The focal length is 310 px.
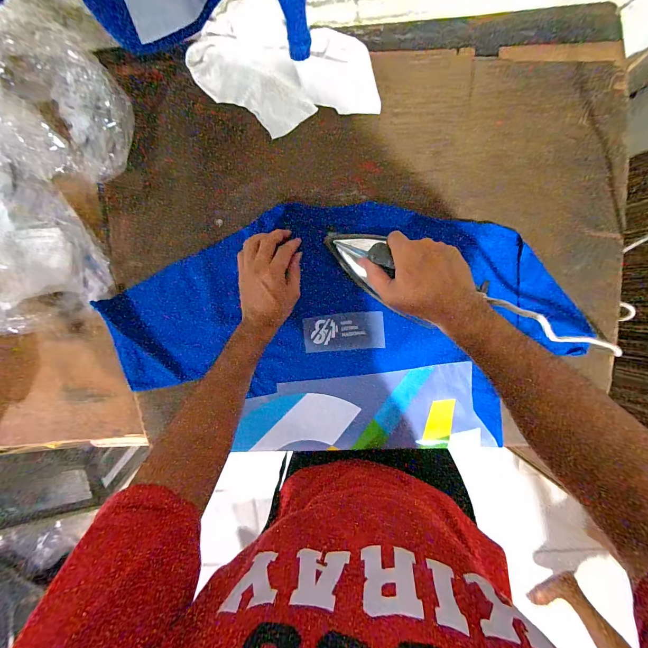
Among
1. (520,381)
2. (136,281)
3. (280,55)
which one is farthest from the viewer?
(136,281)

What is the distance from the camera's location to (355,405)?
0.519m

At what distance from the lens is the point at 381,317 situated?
0.493 metres

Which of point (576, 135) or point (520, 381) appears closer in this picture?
point (520, 381)

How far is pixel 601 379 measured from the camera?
1.672 ft

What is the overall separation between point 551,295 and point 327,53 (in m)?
0.484

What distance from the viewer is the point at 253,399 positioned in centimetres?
50.3

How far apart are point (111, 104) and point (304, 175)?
0.284 meters

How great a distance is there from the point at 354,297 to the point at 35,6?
1.791 feet

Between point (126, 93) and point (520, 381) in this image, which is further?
point (126, 93)

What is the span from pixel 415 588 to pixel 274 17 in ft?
2.194

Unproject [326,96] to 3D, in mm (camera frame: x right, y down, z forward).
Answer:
(3, -328, 442)

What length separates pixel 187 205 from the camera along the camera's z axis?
479 millimetres

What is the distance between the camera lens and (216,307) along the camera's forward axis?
0.508 meters

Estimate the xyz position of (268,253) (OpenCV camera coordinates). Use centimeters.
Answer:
(-7.6, -9.7, 42.5)

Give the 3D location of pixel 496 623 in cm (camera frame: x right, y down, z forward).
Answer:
(13.1, 22.7, 23.3)

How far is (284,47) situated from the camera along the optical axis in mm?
428

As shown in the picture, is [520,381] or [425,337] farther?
[425,337]

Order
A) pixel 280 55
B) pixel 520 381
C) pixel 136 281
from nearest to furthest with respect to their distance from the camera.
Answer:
pixel 520 381 < pixel 280 55 < pixel 136 281

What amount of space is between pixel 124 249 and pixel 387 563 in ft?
1.793

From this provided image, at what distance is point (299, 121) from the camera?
1.475ft

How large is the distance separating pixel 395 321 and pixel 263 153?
0.322 m

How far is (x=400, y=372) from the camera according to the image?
51.1 cm
